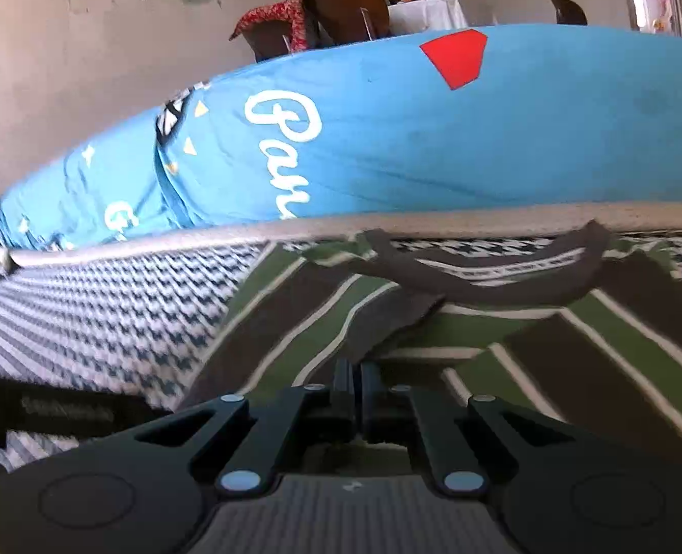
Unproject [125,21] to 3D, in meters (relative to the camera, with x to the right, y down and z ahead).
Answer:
(-0.929, -1.090, 1.149)

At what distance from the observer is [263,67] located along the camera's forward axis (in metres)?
0.35

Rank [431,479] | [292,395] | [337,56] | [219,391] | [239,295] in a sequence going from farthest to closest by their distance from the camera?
[337,56] > [239,295] > [219,391] > [292,395] > [431,479]

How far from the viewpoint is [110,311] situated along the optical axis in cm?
34.2

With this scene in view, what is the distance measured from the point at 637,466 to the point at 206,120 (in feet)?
1.45

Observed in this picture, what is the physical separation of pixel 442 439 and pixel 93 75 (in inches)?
66.42

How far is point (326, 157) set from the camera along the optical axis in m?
0.35

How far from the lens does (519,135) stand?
0.908 ft

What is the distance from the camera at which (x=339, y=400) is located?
0.312ft

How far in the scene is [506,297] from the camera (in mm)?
212

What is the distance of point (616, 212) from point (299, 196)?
0.968 feet

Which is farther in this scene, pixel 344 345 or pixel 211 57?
pixel 211 57

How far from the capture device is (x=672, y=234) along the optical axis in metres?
0.22

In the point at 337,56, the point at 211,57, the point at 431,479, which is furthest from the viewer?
the point at 211,57

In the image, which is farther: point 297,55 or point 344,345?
point 297,55

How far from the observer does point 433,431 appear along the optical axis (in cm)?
7.3

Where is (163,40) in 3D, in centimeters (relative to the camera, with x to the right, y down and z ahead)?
(-79.9, -105.2, 131.9)

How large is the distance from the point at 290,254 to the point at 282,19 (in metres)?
1.40

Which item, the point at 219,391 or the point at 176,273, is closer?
the point at 219,391

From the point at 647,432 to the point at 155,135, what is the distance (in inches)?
20.69

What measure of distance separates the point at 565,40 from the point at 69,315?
587 millimetres

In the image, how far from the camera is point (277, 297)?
0.860 ft

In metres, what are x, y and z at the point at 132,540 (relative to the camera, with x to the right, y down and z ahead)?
(-0.030, 0.037, 0.038)
